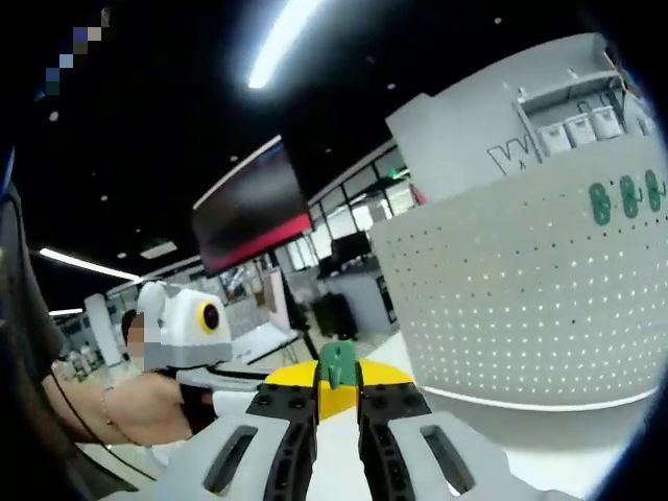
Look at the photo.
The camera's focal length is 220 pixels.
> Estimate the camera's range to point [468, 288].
0.27 m
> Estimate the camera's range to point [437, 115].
2.14 m
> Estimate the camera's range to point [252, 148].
2.68 m
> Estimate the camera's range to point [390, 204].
3.97 m
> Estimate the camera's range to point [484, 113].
1.77 m
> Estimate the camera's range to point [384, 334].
2.52 m
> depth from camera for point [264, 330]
0.92 m
